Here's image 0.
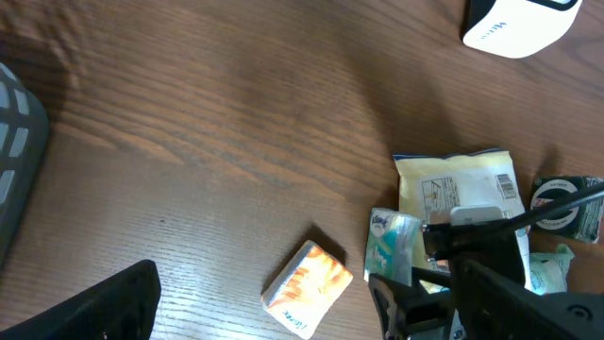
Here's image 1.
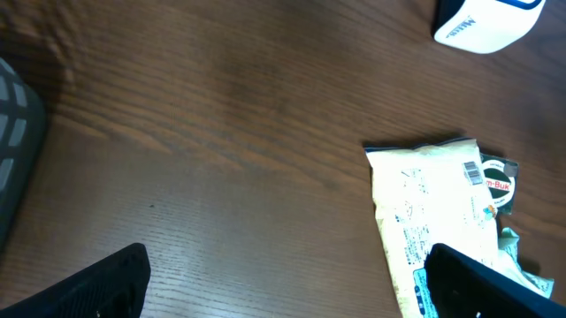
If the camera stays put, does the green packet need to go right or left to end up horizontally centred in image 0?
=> Left
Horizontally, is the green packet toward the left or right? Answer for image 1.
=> Right
